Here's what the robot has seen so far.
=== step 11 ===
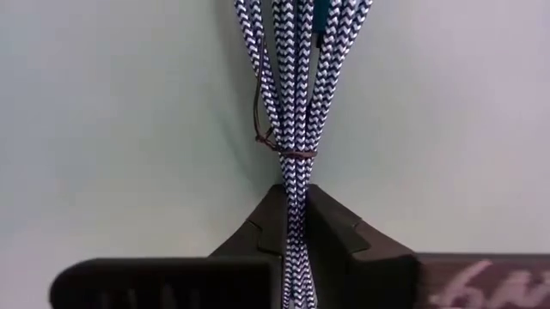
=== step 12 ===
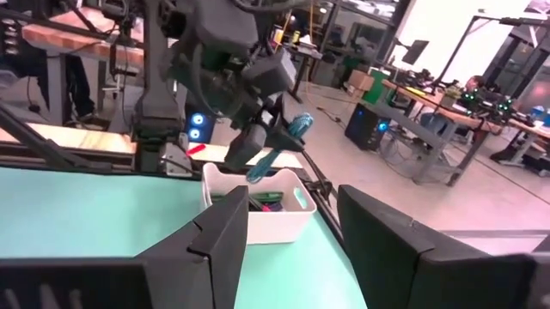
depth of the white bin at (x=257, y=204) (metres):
0.537
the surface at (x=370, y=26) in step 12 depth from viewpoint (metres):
5.170
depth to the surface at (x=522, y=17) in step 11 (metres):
0.099
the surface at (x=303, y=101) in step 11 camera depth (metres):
0.094
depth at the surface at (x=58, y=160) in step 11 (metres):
0.105
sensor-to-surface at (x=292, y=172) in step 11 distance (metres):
0.098
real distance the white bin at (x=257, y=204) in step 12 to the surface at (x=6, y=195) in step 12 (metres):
0.400
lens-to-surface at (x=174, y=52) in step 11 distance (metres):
0.097
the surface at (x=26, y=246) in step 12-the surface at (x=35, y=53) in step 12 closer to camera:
surface at (x=26, y=246) in step 12
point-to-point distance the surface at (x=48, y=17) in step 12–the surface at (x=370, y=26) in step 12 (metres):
5.152
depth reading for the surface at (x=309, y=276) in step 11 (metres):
0.105
